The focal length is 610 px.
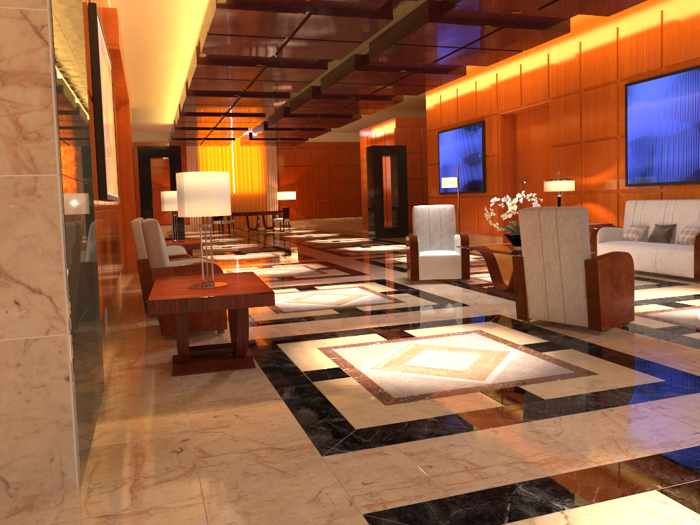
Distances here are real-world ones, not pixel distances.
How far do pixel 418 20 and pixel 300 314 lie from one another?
14.5 feet

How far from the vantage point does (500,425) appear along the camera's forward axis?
9.22 ft

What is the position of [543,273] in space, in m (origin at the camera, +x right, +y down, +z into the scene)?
(1.52, 0.28, 4.76)

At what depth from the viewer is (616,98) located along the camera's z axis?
8839 mm

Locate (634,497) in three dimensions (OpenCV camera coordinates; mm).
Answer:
(993, 903, 2112)

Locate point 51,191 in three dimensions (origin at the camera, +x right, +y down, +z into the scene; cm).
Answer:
(-110, -17, 224)

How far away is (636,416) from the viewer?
287cm

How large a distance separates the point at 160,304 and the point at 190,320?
57.2 inches

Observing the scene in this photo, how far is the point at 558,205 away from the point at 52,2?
8.24 metres

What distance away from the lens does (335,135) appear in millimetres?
27840

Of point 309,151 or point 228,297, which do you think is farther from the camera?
point 309,151

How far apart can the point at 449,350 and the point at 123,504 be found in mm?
2543

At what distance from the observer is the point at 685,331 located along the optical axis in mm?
4539

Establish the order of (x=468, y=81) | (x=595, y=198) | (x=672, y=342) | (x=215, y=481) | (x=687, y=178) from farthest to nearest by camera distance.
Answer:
(x=468, y=81) → (x=595, y=198) → (x=687, y=178) → (x=672, y=342) → (x=215, y=481)

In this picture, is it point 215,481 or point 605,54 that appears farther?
point 605,54

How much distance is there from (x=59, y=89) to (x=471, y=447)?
219 centimetres

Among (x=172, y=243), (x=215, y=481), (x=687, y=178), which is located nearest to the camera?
(x=215, y=481)

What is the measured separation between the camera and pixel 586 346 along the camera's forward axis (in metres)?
4.19

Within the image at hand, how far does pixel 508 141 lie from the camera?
11879 millimetres

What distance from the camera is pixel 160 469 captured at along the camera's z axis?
2.46 metres

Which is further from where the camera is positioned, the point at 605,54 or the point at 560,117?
the point at 560,117

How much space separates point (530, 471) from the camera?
2.34 m

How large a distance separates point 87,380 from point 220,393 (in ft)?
2.81
